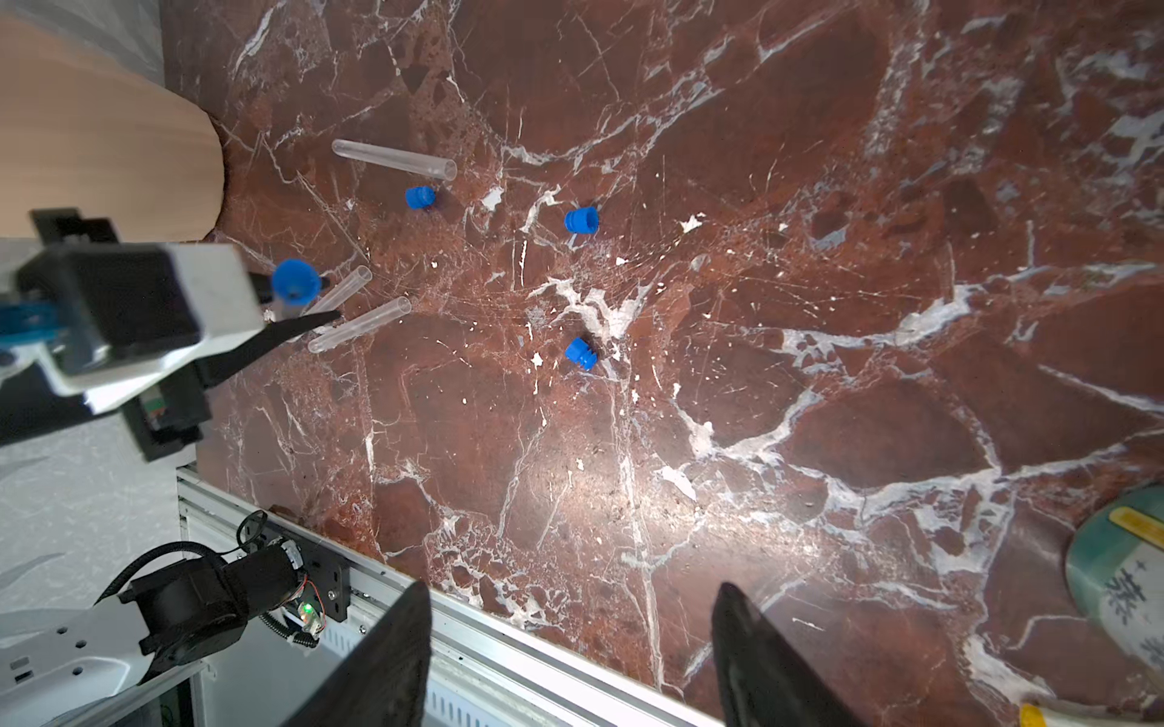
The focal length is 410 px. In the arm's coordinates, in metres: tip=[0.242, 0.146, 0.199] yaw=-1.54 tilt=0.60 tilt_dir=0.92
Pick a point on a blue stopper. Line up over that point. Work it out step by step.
Blue stopper: pixel (579, 354)
Going straight down, the gripper lands at: (710, 423)
Offset right in the picture ≈ -0.087 m
Offset up in the picture ≈ 0.039 m
Picture right, in the arm's axes = (cos(yaw), sin(yaw)) = (cos(-1.54), sin(-1.54)) = (0.031, -1.000)
Picture up, in the arm's axes = (-sin(yaw), cos(yaw)) = (1.000, 0.031)
Move = offset right × picture right + offset up × picture up = -0.087 × (0.031, -1.000) + 0.039 × (1.000, 0.031) = (0.036, 0.088) m
Target = tip + move = (0.242, 0.146) + (0.036, 0.088) = (0.278, 0.234) m
Length of the move = √(0.036² + 0.088²) = 0.095 m
Lined up before the move (within 0.02 m)? 0.095 ≥ 0.02, so no
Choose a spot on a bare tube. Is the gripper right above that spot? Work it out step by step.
Bare tube: pixel (426, 165)
Going straight down, the gripper lands at: (710, 423)
Offset right in the picture ≈ -0.229 m
Offset up in the picture ≈ 0.179 m
Picture right, in the arm's axes = (cos(yaw), sin(yaw)) = (cos(-1.54), sin(-1.54)) = (0.031, -1.000)
Picture up, in the arm's axes = (-sin(yaw), cos(yaw)) = (1.000, 0.031)
Move = offset right × picture right + offset up × picture up = -0.229 × (0.031, -1.000) + 0.179 × (1.000, 0.031) = (0.172, 0.235) m
Target = tip + move = (0.242, 0.146) + (0.172, 0.235) = (0.414, 0.381) m
Length of the move = √(0.172² + 0.235²) = 0.291 m
Lined up (within 0.02 m)? 0.291 ≥ 0.02, so no
